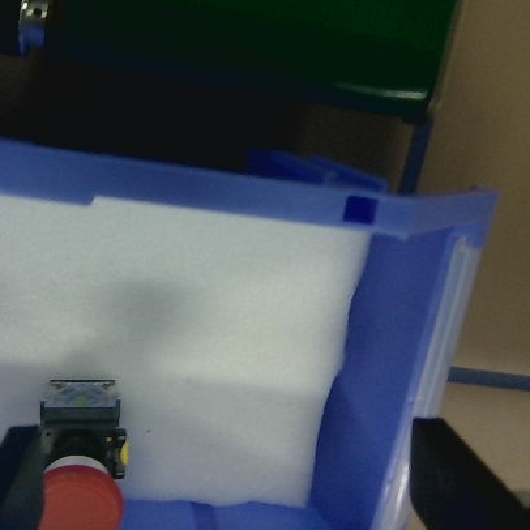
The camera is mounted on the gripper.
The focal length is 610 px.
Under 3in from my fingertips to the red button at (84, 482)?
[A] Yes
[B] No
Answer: B
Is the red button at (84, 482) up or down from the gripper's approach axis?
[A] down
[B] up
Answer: A
